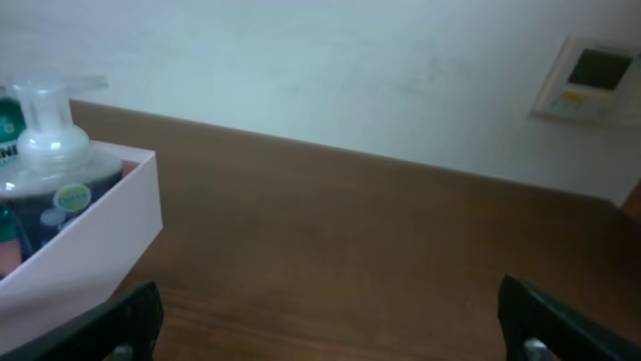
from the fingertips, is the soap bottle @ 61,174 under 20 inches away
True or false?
true
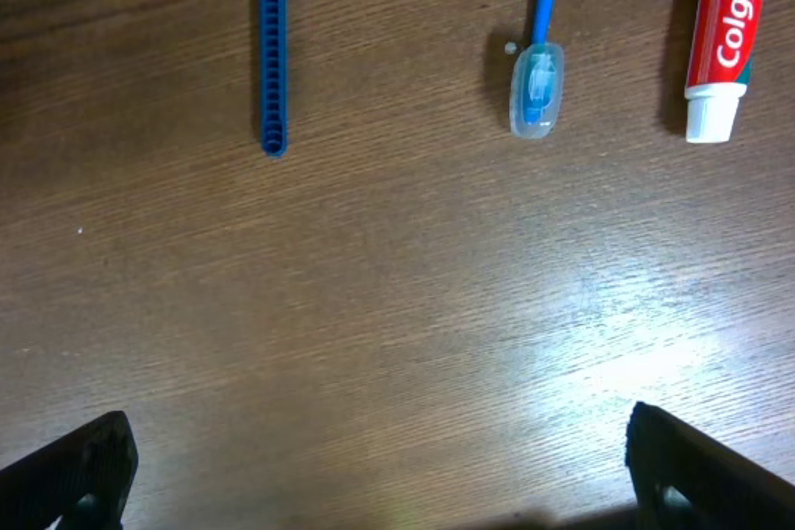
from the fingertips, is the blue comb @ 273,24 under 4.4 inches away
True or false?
false
